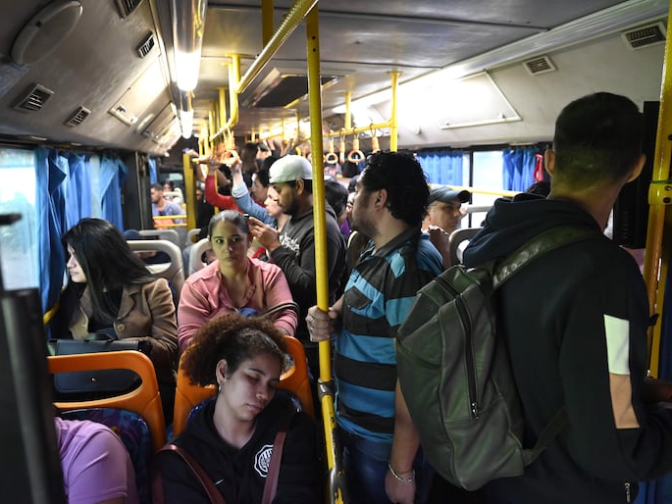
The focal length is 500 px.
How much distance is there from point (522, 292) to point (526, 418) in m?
0.33

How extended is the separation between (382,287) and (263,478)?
83 cm

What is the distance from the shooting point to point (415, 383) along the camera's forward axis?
4.29ft

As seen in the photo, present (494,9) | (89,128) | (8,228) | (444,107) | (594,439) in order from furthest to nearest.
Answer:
(444,107) → (89,128) → (494,9) → (594,439) → (8,228)

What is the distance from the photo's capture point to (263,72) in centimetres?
413

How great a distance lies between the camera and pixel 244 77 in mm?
2387

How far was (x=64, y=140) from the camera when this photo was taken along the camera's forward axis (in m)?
3.60

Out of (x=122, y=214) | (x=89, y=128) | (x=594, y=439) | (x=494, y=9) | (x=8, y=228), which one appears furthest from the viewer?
(x=122, y=214)

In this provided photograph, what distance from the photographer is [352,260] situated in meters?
2.48

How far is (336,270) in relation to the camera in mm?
2937

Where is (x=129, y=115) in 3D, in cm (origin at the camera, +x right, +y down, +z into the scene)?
(-177, -118, 422)

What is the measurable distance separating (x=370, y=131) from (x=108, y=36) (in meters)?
6.35

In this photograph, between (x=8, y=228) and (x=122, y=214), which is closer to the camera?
(x=8, y=228)

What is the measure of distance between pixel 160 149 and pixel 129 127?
5.04 m

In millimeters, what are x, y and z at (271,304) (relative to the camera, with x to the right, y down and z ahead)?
(-381, 308, 2911)

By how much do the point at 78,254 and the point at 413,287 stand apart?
78.9 inches

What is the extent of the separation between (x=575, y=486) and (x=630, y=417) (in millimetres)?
271

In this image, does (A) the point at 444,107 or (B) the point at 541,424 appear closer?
(B) the point at 541,424

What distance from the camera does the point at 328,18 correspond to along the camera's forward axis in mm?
2598

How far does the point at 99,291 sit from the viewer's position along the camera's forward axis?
2.74 m

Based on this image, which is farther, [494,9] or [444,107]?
[444,107]

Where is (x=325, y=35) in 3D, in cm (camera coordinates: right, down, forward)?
(-7, -131, 302)

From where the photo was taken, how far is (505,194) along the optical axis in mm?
3871
